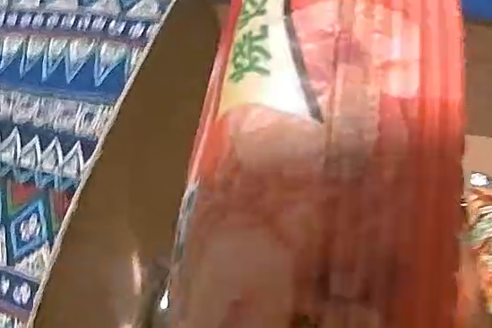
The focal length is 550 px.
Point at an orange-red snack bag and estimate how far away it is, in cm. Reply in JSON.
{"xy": [325, 182], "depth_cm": 6.5}
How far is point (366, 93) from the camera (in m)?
0.066
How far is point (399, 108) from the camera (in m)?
0.067
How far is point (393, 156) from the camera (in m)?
0.066
